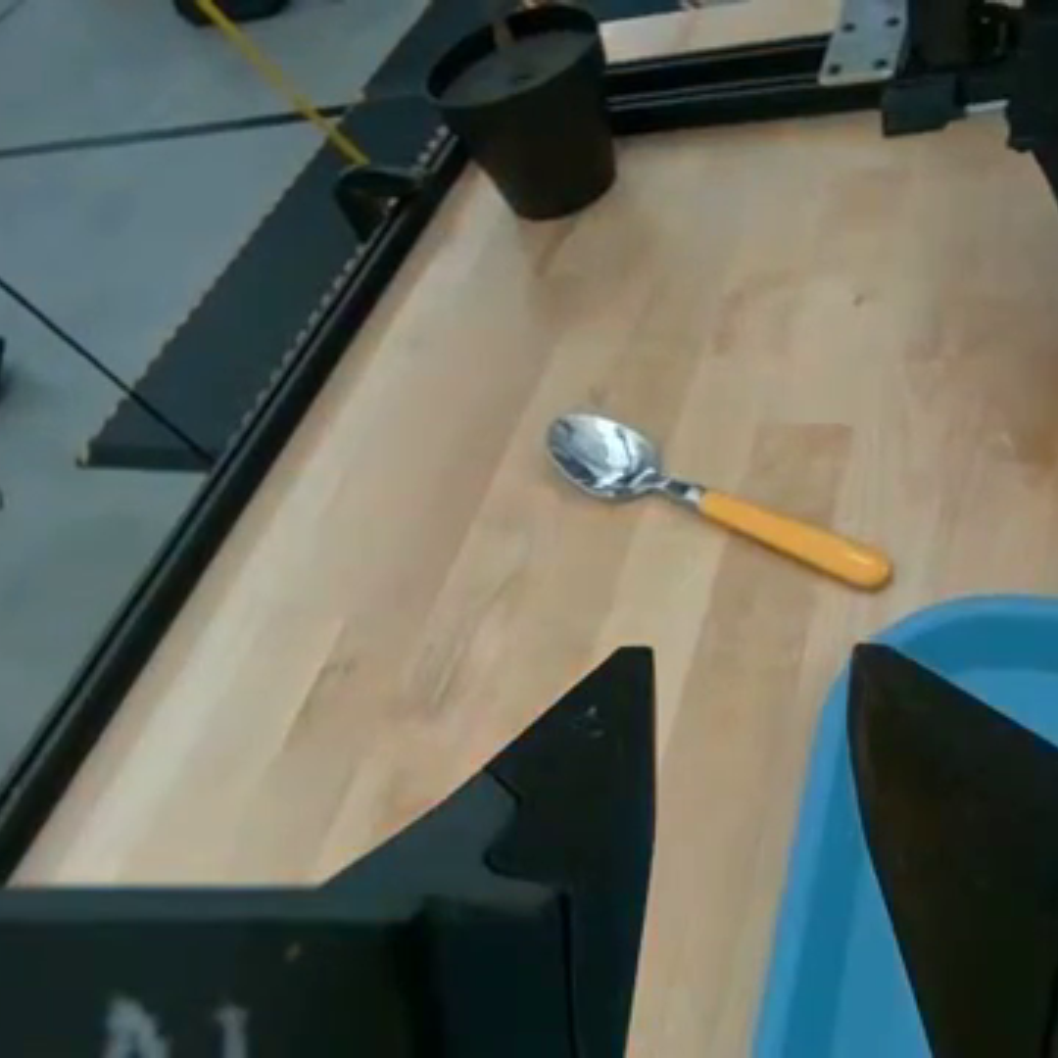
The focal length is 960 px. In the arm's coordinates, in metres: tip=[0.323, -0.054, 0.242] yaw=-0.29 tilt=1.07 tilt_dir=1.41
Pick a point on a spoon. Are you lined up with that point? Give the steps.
Spoon: pixel (603, 454)
Spot straight below the gripper: below the image
Gap right in the image ≈ -0.096 m
Gap up in the image ≈ 0.282 m
Image right, in the arm's axes = (cos(yaw), sin(yaw)) = (cos(-0.29), sin(-0.29)) = (0.958, -0.286)
Image up, in the arm's axes = (-sin(yaw), cos(yaw)) = (0.286, 0.958)
Move = gap right × image right + gap up × image up = -0.096 × (0.958, -0.286) + 0.282 × (0.286, 0.958) = (-0.011, 0.298) m
New position = tip + move = (0.323, -0.054) + (-0.011, 0.298) = (0.312, 0.244) m
Length of the move = √((-0.011)² + 0.298²) = 0.298 m
Lined up (within 0.02 m)? 0.298 ≥ 0.02, so no
